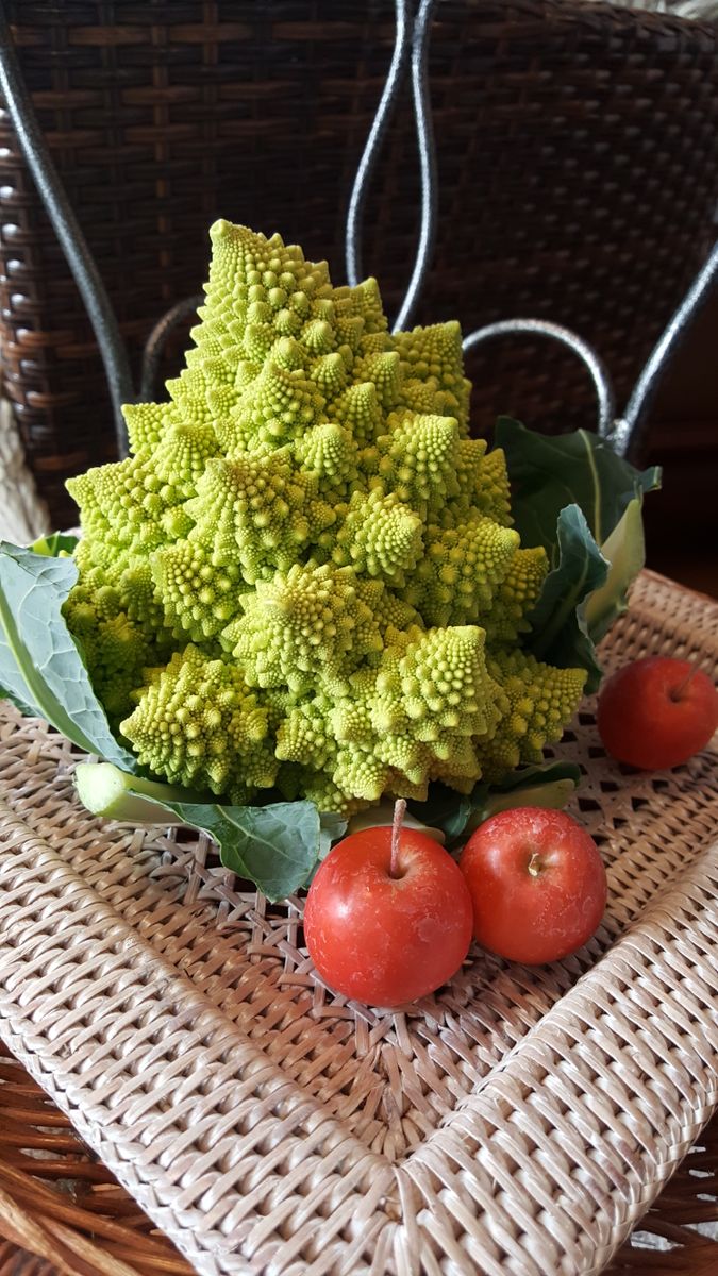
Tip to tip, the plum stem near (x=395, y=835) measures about 19 mm.
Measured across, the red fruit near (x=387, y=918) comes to 43 mm.
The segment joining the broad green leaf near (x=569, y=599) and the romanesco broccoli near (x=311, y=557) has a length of 79 mm.
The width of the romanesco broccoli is 159 mm.
